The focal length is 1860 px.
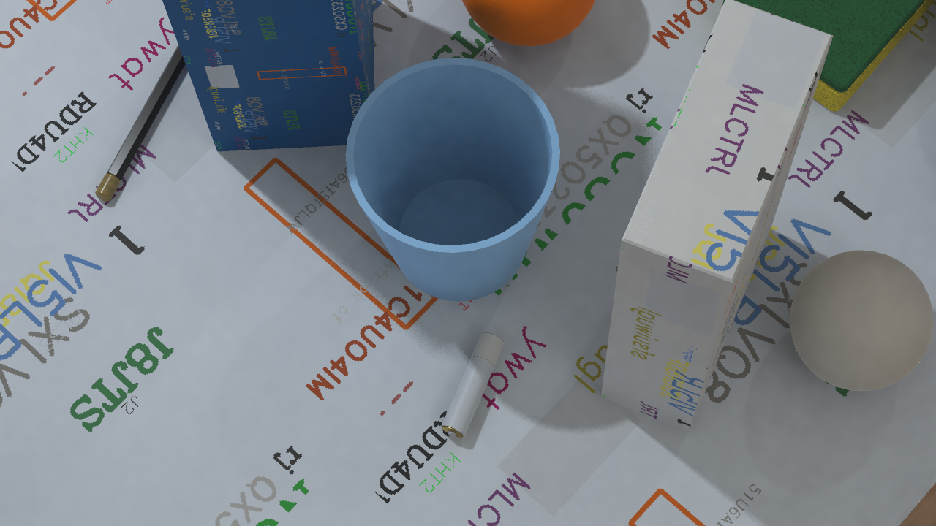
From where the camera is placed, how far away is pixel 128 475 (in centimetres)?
76.2

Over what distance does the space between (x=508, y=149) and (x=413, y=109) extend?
0.147ft

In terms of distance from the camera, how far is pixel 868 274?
0.73m

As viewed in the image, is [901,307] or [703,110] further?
[901,307]

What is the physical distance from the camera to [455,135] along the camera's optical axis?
2.537ft

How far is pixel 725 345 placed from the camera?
776 millimetres

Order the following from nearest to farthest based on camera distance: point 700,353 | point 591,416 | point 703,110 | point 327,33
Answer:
point 703,110 → point 700,353 → point 327,33 → point 591,416

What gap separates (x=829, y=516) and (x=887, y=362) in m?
0.07

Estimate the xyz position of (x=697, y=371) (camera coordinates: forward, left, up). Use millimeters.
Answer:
(692, -86, -40)

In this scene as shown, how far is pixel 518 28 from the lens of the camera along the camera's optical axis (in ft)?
2.60

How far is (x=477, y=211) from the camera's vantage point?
79.7cm

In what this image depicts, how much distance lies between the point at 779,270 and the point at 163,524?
0.28 m

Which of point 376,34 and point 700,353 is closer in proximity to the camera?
point 700,353

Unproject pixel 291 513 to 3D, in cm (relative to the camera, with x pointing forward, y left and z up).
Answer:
(75.4, 7.2, -10.2)

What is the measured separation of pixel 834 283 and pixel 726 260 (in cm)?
13.9

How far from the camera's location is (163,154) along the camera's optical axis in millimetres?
815

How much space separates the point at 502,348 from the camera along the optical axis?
2.552 feet
